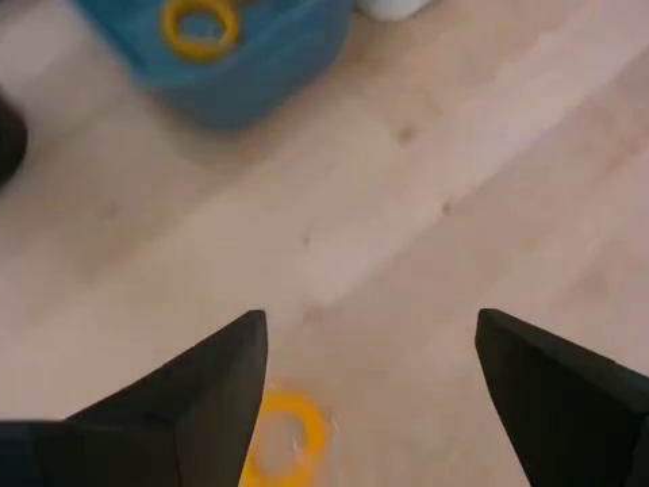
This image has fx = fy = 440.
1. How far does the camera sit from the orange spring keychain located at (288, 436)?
230 mm.
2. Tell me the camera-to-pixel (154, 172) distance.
263 mm.
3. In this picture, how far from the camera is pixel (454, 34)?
285 mm.
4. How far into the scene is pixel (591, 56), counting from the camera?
282 mm.
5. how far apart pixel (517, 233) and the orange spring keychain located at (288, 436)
173 mm.
